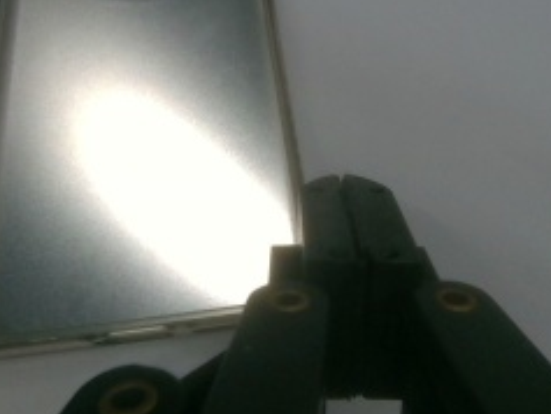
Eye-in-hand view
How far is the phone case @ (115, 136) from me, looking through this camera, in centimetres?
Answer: Its depth is about 13.2 centimetres.
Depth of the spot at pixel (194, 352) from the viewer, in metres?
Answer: 0.106 metres or so.
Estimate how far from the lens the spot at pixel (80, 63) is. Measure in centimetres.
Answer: Around 14.1 centimetres.
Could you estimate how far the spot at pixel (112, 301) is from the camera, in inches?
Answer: Maybe 4.5 inches.
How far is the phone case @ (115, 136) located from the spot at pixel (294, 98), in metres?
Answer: Best guess: 0.049 metres.
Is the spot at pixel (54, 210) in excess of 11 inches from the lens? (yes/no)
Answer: No
